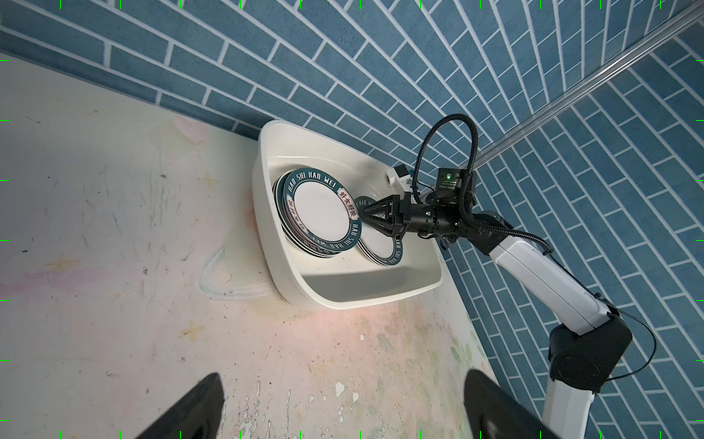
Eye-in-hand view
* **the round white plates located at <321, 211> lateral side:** left
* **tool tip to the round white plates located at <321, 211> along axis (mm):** 404
